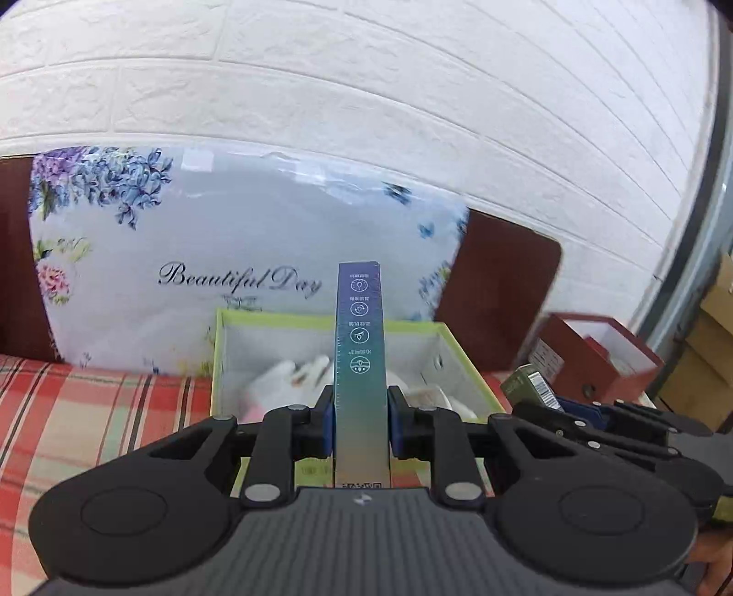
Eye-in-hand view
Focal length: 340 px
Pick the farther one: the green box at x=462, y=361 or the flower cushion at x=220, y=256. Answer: green box
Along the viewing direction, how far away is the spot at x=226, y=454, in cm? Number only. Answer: 7.8
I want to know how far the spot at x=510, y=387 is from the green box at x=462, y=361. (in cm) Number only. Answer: 18.3
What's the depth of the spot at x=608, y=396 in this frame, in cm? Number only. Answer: 42.2
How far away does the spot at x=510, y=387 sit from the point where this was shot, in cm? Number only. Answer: 20.4
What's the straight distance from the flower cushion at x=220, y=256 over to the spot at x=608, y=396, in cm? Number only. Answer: 56.9
